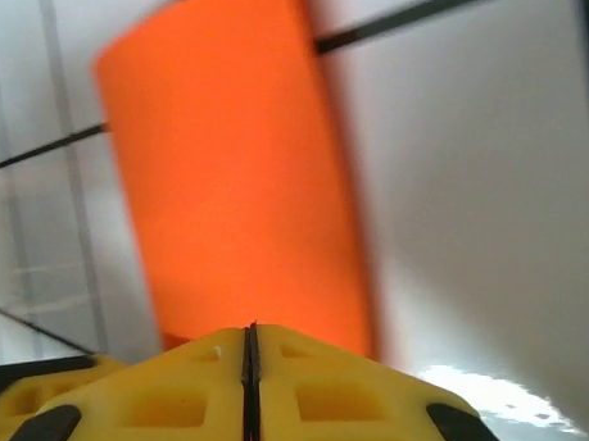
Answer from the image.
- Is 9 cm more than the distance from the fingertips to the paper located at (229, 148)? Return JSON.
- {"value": true}
